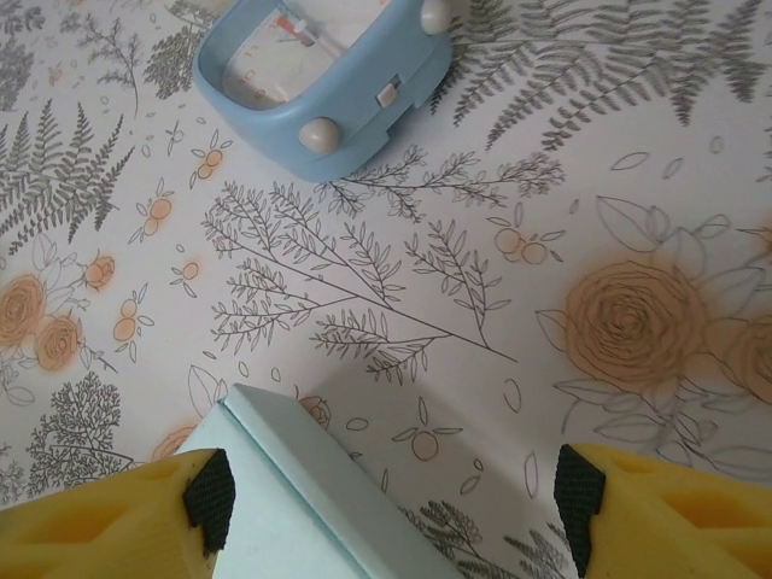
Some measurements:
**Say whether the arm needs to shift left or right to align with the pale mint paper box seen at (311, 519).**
Left

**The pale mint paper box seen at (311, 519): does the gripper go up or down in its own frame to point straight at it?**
Down

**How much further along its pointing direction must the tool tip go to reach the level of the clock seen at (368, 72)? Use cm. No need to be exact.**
Approx. 11 cm

